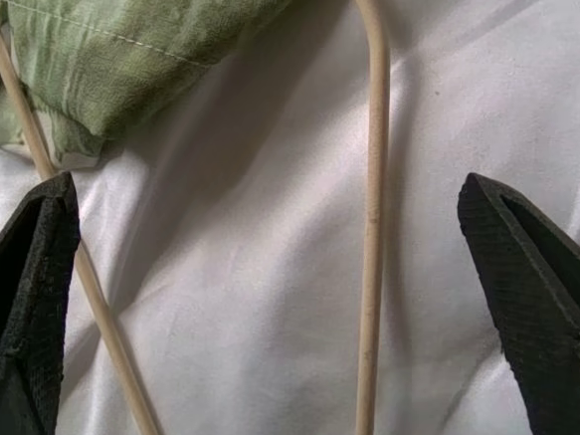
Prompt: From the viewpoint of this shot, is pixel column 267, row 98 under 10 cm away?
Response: No

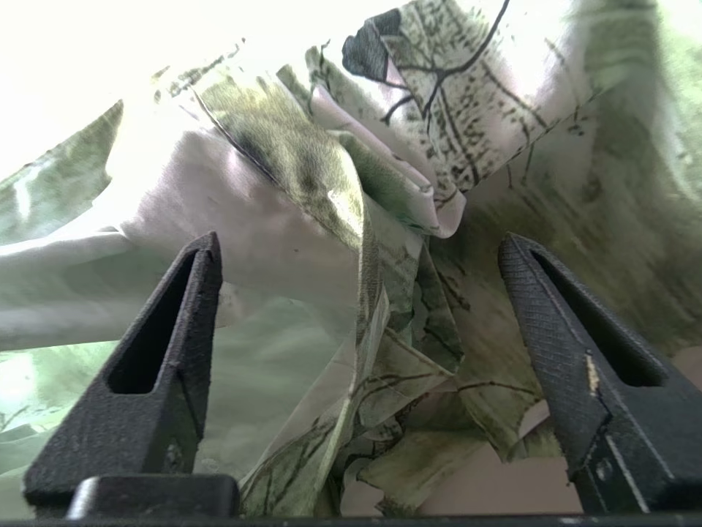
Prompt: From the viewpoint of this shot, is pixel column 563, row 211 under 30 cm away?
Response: Yes

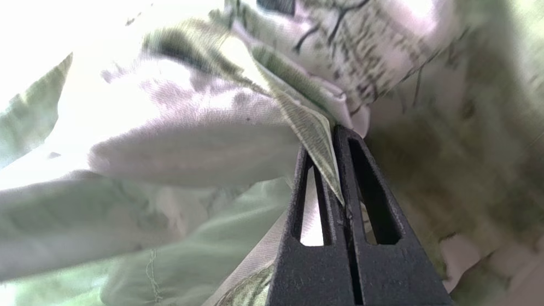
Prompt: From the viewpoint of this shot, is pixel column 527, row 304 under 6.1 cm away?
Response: No

